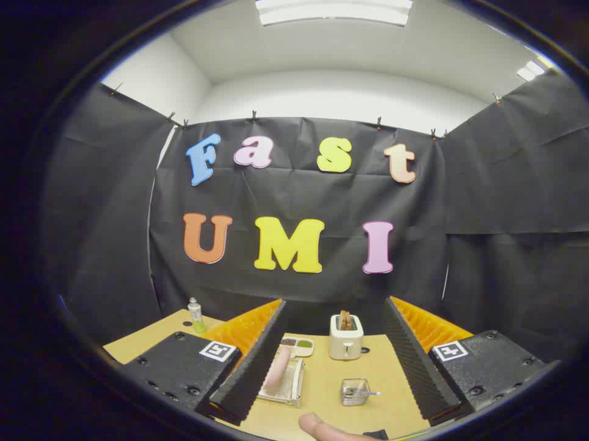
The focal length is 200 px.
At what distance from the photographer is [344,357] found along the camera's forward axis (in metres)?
0.56

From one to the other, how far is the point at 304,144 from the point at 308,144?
2.1cm

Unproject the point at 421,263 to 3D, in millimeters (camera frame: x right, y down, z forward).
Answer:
(662, 268, 871)

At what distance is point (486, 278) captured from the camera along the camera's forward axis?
0.50 metres

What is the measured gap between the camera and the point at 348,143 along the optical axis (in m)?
1.01

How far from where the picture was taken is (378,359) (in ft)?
1.73

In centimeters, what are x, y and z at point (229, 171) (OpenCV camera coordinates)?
(-38.0, -31.7, 105.6)

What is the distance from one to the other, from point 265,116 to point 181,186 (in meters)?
0.72

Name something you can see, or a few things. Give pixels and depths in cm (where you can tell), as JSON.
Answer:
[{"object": "white dish rack", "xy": [291, 386]}, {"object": "small clear basket", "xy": [354, 392]}, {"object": "wooden table", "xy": [333, 410]}, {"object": "white toaster", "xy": [346, 336], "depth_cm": 57.7}, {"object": "small bottle", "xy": [195, 315], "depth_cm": 70.1}]

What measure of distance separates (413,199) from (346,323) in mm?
781

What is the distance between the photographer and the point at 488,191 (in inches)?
21.44

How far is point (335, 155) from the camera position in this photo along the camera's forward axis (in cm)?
100.9

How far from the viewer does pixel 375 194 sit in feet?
3.12

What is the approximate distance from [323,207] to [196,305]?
2.688 ft

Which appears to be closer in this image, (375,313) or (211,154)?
(375,313)

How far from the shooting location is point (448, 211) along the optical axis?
2.808ft

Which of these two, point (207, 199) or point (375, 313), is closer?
point (375, 313)
